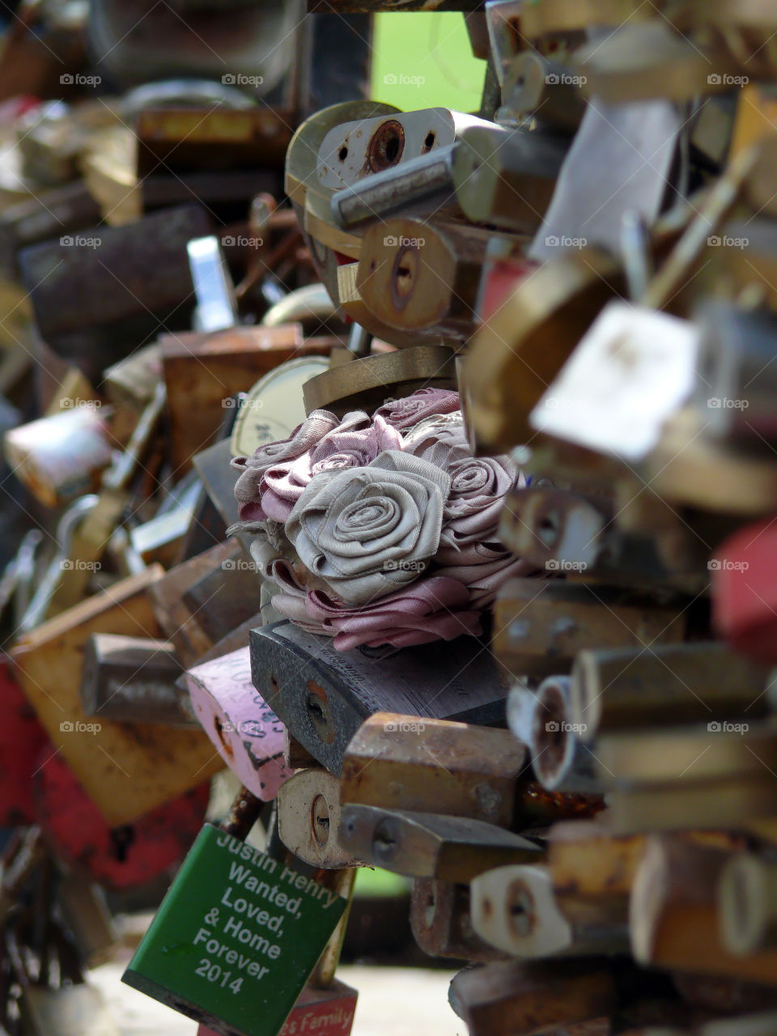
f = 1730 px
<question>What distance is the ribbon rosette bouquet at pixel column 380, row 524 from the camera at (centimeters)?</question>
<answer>The depth is 41.9 centimeters.</answer>
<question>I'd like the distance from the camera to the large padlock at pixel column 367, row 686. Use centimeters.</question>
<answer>Maybe 43.0 centimeters.</answer>
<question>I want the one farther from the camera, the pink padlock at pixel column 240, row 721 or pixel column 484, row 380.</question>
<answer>The pink padlock at pixel column 240, row 721 is deeper.</answer>
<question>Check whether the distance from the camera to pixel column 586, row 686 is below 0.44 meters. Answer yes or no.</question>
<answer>yes</answer>
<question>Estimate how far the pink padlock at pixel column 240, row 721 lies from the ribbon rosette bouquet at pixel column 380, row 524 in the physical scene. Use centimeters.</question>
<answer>I get 11.2 centimeters.</answer>
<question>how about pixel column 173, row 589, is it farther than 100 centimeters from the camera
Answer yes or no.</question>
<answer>no</answer>
